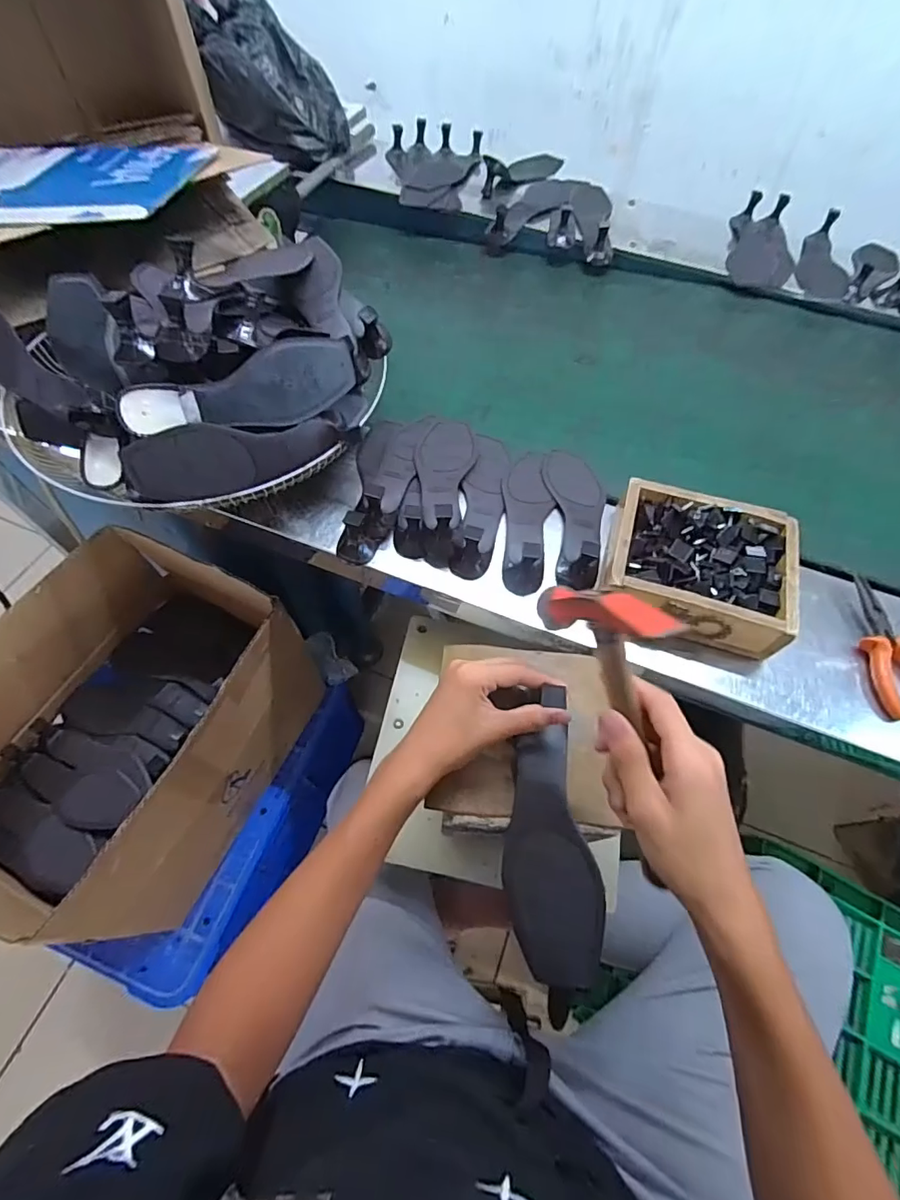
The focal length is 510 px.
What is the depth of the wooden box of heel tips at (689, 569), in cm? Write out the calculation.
Edges: (605, 549), (799, 594)
Real size ≈ 21.5 cm
Apparent size = √((799 − 605)² + (594 − 549)²) = 199 px
Depth = focal length × real size ÷ apparent size = 510 × 21.5 ÷ 199 = 55.1 cm
